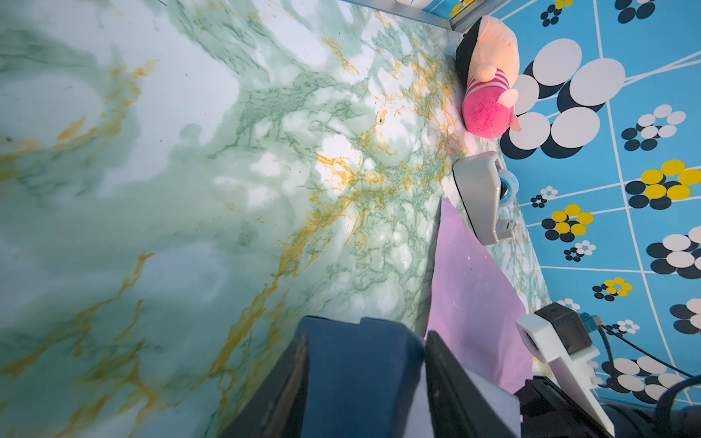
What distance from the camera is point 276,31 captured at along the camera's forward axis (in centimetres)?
16.9

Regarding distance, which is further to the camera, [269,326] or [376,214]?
[376,214]

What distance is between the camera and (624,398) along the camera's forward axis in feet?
2.143

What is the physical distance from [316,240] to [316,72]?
120 millimetres

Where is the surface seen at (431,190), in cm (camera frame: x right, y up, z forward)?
(7.5, 1.4, 28.3)

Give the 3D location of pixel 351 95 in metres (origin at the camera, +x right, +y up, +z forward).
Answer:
(-0.012, 0.088, 0.214)

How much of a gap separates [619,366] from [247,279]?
943 mm

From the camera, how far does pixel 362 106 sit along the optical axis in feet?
0.726

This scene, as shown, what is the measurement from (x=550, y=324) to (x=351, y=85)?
0.863ft

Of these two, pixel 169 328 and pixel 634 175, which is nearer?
pixel 169 328

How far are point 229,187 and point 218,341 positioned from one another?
0.226ft

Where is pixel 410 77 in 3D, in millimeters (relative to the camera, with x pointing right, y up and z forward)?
(55, 143, 300)

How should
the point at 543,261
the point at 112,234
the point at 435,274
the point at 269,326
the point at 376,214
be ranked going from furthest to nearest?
the point at 543,261, the point at 435,274, the point at 376,214, the point at 269,326, the point at 112,234

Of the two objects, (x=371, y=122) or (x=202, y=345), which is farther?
(x=371, y=122)

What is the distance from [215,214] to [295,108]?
8.5 cm

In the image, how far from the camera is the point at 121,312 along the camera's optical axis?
9.3 cm

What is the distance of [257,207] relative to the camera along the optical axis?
0.449 feet

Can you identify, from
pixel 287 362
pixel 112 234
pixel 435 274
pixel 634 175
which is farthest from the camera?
pixel 634 175

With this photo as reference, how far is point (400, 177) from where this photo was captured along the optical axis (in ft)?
0.800

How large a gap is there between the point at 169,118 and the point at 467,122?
1.256 feet

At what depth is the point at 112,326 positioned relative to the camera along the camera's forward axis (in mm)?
90

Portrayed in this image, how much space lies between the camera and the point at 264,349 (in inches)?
4.94

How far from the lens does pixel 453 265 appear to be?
282 mm
